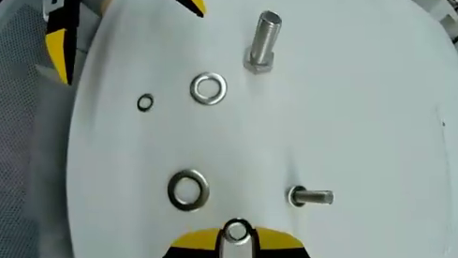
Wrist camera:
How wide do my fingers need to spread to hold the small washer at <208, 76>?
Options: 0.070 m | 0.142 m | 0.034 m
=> 0.034 m
